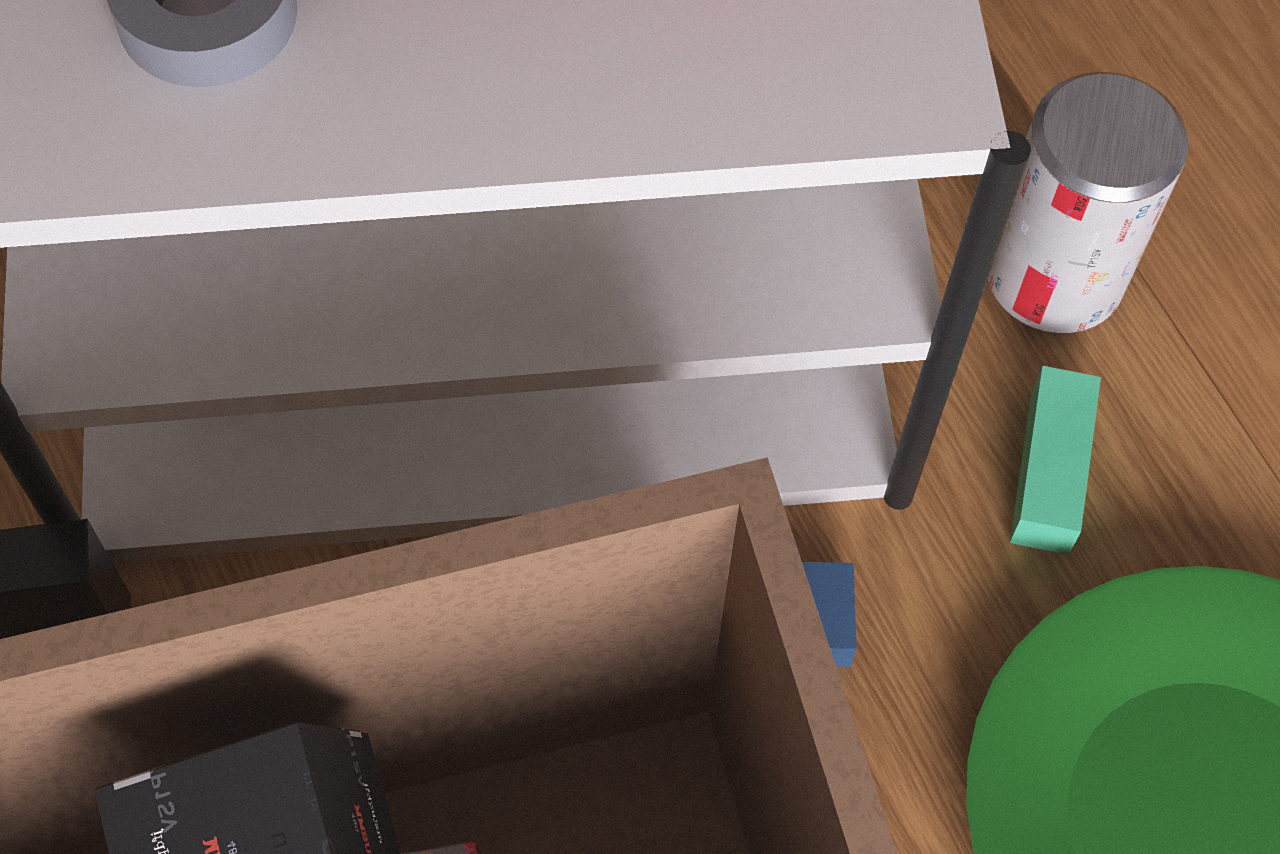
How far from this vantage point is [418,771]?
0.824 metres

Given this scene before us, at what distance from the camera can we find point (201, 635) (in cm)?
64.1

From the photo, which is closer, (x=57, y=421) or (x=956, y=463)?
(x=57, y=421)

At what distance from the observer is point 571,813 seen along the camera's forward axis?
0.836 m

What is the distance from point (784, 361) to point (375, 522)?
21.1 centimetres

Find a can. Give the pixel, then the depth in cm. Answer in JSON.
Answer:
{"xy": [1087, 200], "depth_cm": 84.1}

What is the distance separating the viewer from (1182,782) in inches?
33.29

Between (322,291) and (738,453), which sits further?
(738,453)

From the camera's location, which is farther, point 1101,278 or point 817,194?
point 1101,278

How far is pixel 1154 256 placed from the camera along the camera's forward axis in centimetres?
169.2

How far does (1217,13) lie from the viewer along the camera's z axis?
71.10 inches

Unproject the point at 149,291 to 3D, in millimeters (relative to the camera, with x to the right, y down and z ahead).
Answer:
(-190, -52, 779)

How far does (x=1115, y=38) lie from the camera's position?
1.792 m

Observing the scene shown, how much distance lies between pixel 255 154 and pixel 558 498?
0.279 meters

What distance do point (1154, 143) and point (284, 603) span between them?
42.5 cm

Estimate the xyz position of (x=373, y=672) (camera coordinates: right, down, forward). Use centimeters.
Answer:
(-9.4, 8.7, 71.0)

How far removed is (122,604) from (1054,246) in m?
0.430

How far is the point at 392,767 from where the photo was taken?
811 millimetres
